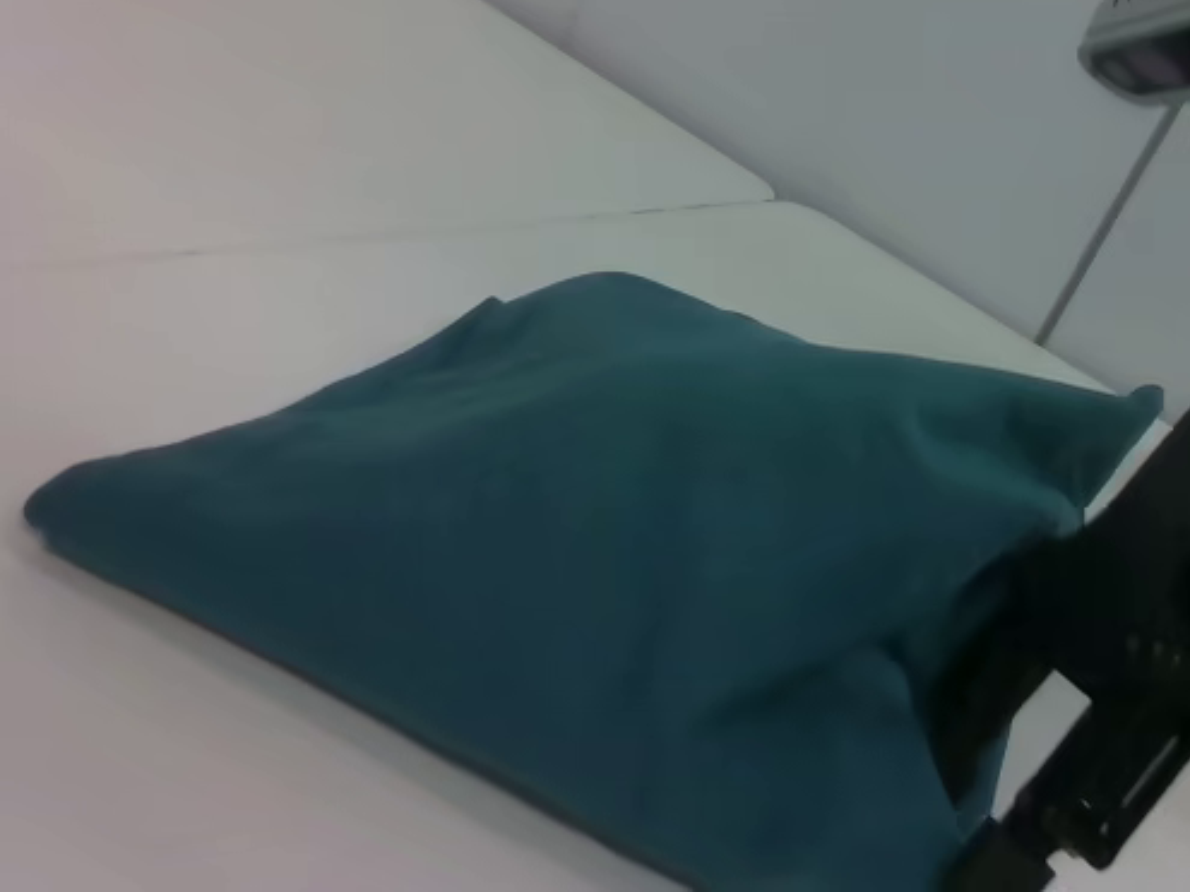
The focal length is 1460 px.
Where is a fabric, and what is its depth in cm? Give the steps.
Pixel: (643, 549)
Edge pixels: (109, 459), (954, 646)
Size in the image = sqrt((954 - 109)^2 + (646 - 459)^2) = 865 px
Physical size ≈ 22.4 cm
Depth = focal length * physical size / size in the image = 1460 * 22.4 / 865 = 37.8 cm
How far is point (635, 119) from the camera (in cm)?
93.1
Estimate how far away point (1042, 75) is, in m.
0.844
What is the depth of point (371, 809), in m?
0.325
